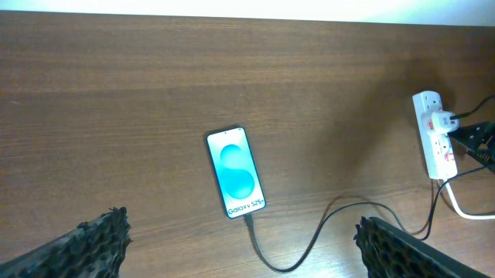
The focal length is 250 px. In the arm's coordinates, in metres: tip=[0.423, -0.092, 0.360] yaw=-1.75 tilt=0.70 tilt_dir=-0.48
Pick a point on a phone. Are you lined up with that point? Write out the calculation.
Phone: at (241, 192)
Going straight down, the gripper lands at: (196, 199)
Error right in the picture ~ 0.081 m
Error up in the picture ~ 0.014 m
Picture right, in the arm's axes = (cos(yaw), sin(yaw)) = (cos(-1.75), sin(-1.75)) = (-0.178, -0.984)
Picture up, in the arm's axes = (-sin(yaw), cos(yaw)) = (0.984, -0.178)
Move = error right * picture right + error up * picture up = 0.081 * (-0.178, -0.984) + 0.014 * (0.984, -0.178) = (-0.001, -0.082) m
New position = tip + move = (0.423, -0.092) + (-0.001, -0.082) = (0.422, -0.174) m
Distance to move = sqrt((-0.001)**2 + (-0.082)**2) = 0.082 m
Lined up (within 0.02 m)? 0.082 >= 0.02, so no
